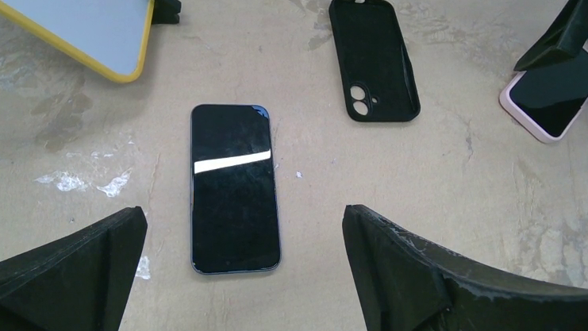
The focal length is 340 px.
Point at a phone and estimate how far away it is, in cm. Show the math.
Pixel: (236, 244)
Edges: (236, 105), (236, 271)
Apparent span = 271 − 105 = 166 px
Physical span ≈ 14.4 cm
Depth = focal length × physical span ÷ apparent span = 340 × 14.4 ÷ 166 = 29.5 cm
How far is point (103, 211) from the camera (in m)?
0.270
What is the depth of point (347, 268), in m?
0.285
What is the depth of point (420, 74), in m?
0.370
